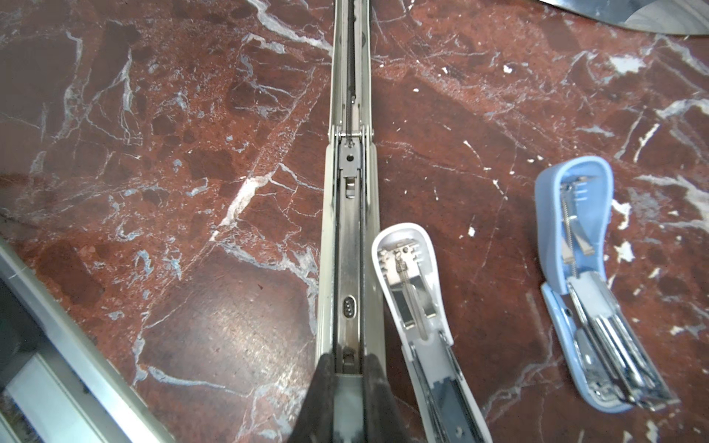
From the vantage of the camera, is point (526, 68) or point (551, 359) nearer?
point (551, 359)

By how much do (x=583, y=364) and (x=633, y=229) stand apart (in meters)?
0.081

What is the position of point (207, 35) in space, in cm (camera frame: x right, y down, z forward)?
(-10.9, -13.9, 19.6)

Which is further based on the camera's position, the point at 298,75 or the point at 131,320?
the point at 298,75

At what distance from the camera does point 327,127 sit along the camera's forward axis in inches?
6.70

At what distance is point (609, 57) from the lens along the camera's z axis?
0.171 m

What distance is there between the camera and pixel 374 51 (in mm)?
183

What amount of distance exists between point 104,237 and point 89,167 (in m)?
0.052

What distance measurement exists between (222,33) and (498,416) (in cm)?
29.7

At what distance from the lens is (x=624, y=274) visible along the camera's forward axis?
0.449ft

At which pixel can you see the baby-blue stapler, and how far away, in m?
(575,199), 0.119 m

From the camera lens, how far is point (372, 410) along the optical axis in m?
0.066

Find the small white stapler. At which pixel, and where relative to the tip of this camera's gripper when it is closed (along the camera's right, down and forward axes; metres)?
(412, 246), offset (0.032, -0.041, 0.021)

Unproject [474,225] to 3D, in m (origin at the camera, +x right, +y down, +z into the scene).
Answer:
(0.077, 0.001, 0.148)

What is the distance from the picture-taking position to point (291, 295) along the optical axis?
0.144 metres

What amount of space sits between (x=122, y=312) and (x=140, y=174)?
0.084 meters

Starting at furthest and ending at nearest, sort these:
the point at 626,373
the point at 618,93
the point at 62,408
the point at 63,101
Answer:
the point at 63,101, the point at 618,93, the point at 62,408, the point at 626,373

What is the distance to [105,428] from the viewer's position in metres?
0.133

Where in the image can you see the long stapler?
[347,237]

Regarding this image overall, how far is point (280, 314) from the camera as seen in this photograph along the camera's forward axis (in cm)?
14.2
